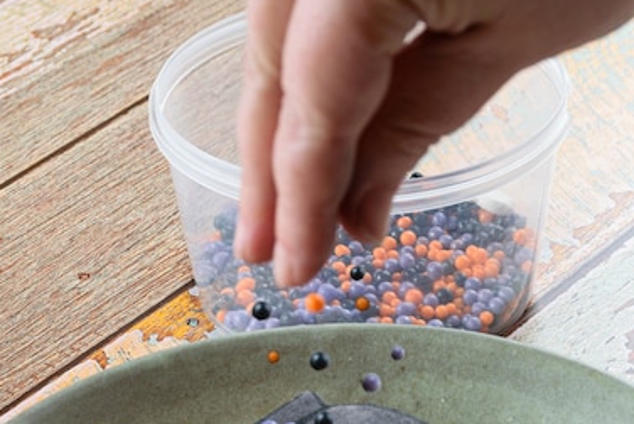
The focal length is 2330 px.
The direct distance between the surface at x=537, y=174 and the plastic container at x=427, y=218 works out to 33 mm.
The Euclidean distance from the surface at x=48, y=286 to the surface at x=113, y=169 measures 59 mm.
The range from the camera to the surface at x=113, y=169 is 704 mm.
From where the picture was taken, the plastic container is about 645 mm away.
